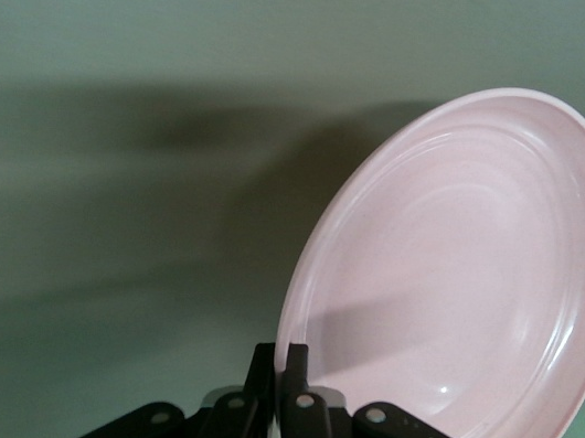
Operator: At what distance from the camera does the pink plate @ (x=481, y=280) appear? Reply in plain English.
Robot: I'd say 184 millimetres.
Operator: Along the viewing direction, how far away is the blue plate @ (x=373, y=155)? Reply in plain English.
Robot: The camera can't see the blue plate from here.
